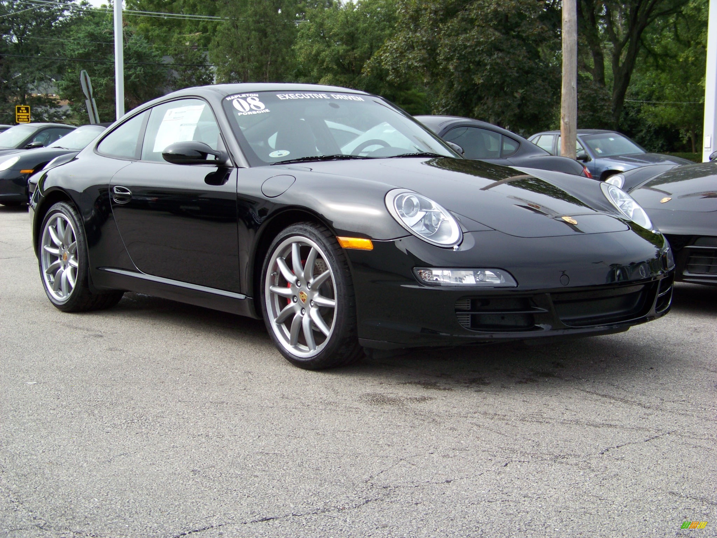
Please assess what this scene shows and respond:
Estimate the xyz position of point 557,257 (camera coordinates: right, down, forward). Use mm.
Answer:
(822, -48, 3330)

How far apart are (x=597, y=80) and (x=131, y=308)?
30008mm

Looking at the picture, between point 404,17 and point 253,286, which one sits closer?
point 253,286

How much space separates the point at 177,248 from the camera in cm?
432

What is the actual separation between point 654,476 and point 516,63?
24.6 metres

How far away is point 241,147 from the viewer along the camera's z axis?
164 inches

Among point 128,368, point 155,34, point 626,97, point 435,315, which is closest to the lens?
point 435,315

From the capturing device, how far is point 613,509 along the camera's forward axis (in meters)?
2.26

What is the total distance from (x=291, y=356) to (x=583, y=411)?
4.46 feet

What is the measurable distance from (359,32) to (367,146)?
53494 millimetres

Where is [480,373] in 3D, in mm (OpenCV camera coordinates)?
(557, 476, 3678)

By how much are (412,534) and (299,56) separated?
2261 inches

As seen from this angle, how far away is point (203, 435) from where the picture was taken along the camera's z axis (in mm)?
2918

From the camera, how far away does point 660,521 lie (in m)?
2.19

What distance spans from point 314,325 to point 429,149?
4.80 feet

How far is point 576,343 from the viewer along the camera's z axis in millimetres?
4250

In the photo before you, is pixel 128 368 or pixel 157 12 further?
pixel 157 12

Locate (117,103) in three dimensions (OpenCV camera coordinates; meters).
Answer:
(-6.17, -4.24, 20.67)

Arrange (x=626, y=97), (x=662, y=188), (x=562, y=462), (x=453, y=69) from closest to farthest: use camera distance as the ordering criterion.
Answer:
(x=562, y=462) < (x=662, y=188) < (x=453, y=69) < (x=626, y=97)

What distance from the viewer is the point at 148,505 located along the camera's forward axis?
7.67 ft

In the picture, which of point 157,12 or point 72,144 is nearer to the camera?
point 72,144

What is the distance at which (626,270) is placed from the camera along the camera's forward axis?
11.4 ft

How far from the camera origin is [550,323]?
10.8 feet
